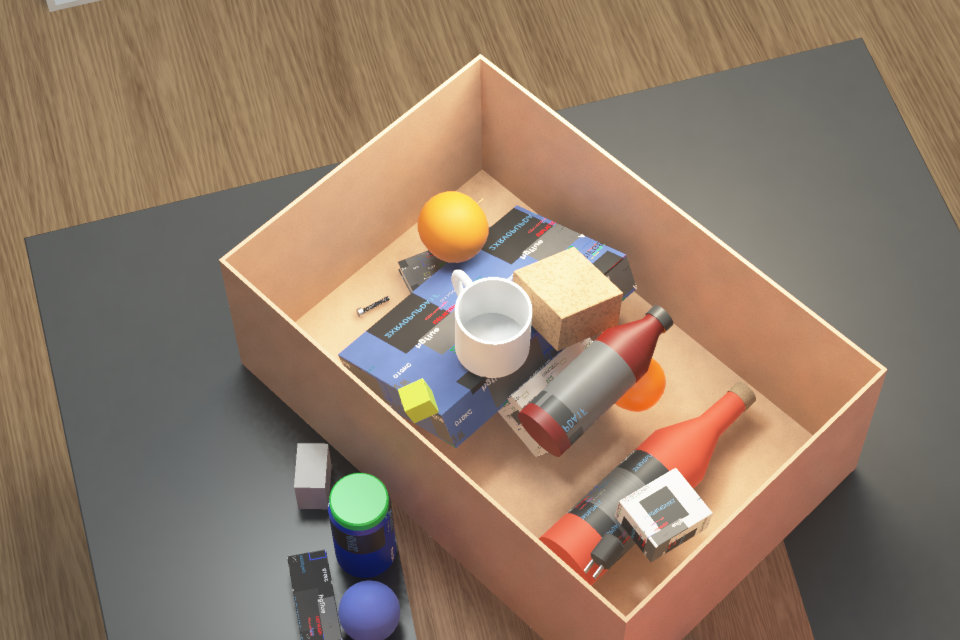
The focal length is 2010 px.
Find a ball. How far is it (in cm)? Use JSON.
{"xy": [369, 611], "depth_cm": 212.8}
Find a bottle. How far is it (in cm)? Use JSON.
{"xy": [636, 473], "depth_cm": 219.3}
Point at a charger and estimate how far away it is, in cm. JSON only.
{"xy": [605, 553], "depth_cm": 212.9}
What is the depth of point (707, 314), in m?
2.304
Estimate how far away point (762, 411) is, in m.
2.318
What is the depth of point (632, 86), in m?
3.414
